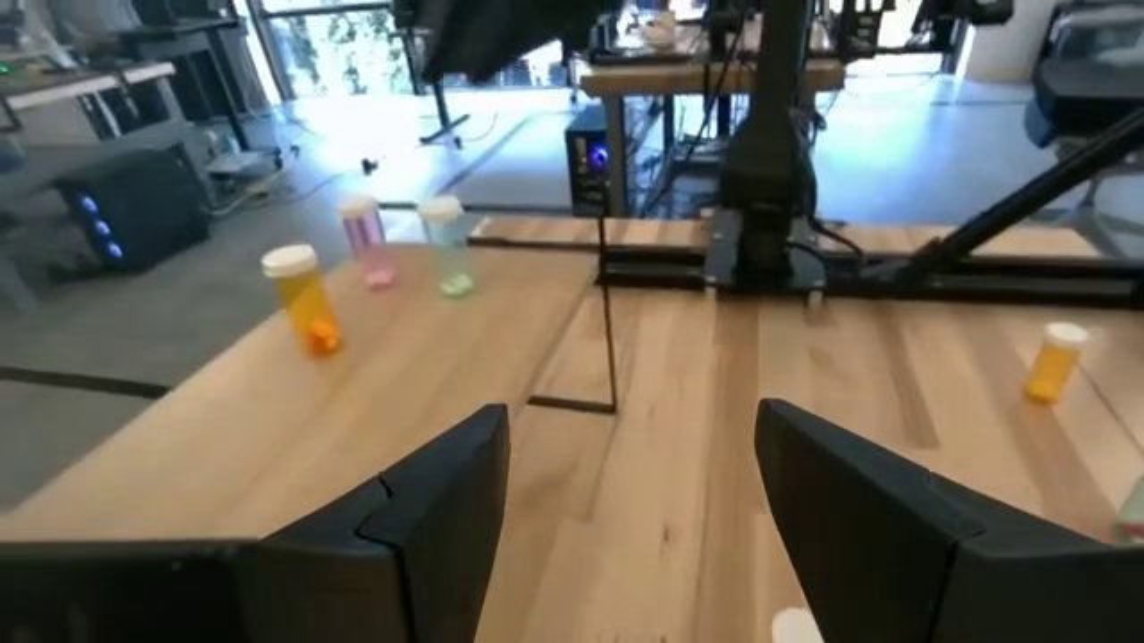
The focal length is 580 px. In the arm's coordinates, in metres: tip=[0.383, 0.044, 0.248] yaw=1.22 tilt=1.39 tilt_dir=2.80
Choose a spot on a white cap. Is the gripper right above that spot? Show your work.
White cap: pixel (288, 259)
Where the gripper would land: below the picture
Offset right in the picture: about -0.178 m
Offset up in the picture: about 0.215 m
Picture right, in the arm's axes = (cos(yaw), sin(yaw)) = (cos(1.22), sin(1.22)) = (0.344, 0.939)
Picture up, in the arm's axes = (-sin(yaw), cos(yaw)) = (-0.939, 0.344)
Move = offset right * picture right + offset up * picture up = -0.178 * (0.344, 0.939) + 0.215 * (-0.939, 0.344) = (-0.263, -0.093) m
Target = tip + move = (0.383, 0.044) + (-0.263, -0.093) = (0.120, -0.049) m
Distance to move = sqrt((-0.263)^2 + (-0.093)^2) = 0.279 m
Lined up (within 0.02 m)? 0.279 >= 0.02, so no
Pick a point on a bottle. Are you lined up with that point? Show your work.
Bottle: pixel (363, 225)
Where the gripper would land: below the picture
Offset right in the picture: about -0.164 m
Offset up in the picture: about 0.296 m
Picture right, in the arm's axes = (cos(yaw), sin(yaw)) = (cos(1.22), sin(1.22)) = (0.344, 0.939)
Picture up, in the arm's axes = (-sin(yaw), cos(yaw)) = (-0.939, 0.344)
Move = offset right * picture right + offset up * picture up = -0.164 * (0.344, 0.939) + 0.296 * (-0.939, 0.344) = (-0.334, -0.052) m
Target = tip + move = (0.383, 0.044) + (-0.334, -0.052) = (0.049, -0.008) m
Distance to move = sqrt((-0.334)^2 + (-0.052)^2) = 0.338 m
Lined up (within 0.02 m)? 0.338 >= 0.02, so no
